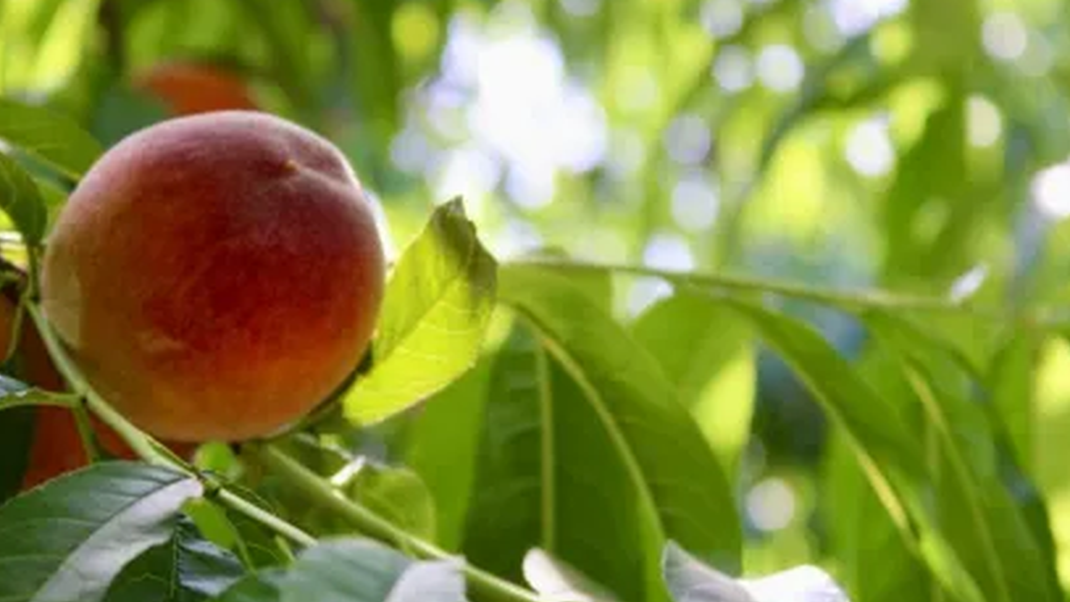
1. Camera-to-ripe peach at (216, 274) range?
26.0in, roughly.
2. Can you tell how far point (224, 264) is from the camera?
Looks like 26.0in.
3. Camera-to-point (243, 301) range?
I'd say 26.0in.
4. Where along the depth axis is point (106, 348), counting from the camera?
It's roughly 26.1in from the lens.
5. What's the range from the camera to point (48, 282)?
26.5in from the camera.
6. How much is the distance from the ripe peach at (216, 274) to point (48, 282)?
They're about 1.6in apart.
7. If you measured straight from point (224, 264) to point (106, 348) with a ruler, what would you get?
1.3in or so.
